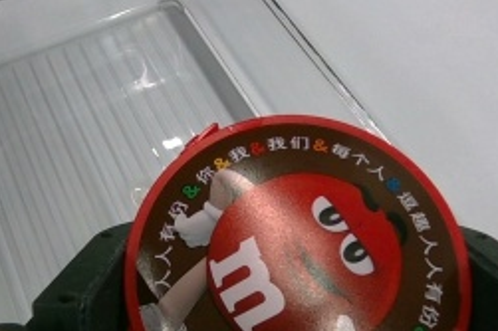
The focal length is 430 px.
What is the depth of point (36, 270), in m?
0.205
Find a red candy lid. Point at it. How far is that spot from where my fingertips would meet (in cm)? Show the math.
Where the fingertips would meet: at (283, 246), depth ≈ 11.2 cm
Red candy lid: at (296, 282), depth ≈ 7.3 cm
Ahead = object depth - fingertip depth = 7.3 - 11.2 = -3.9 cm
Right of the fingertips ≈ -0.1 cm
Down from the fingertips ≈ 0.4 cm
Straight-line distance = √(ahead² + right² + down²) = √((-3.9)² + (-0.1)² + 0.4²) = 3.9 cm
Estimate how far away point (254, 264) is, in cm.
7.4
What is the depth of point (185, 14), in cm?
27.6
